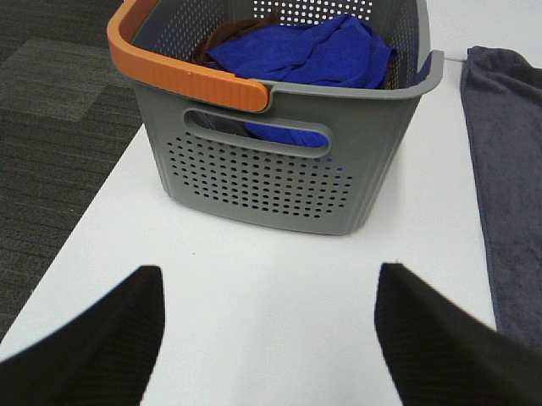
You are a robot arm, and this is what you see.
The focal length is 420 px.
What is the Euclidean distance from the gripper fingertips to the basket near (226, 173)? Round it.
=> about 27 cm
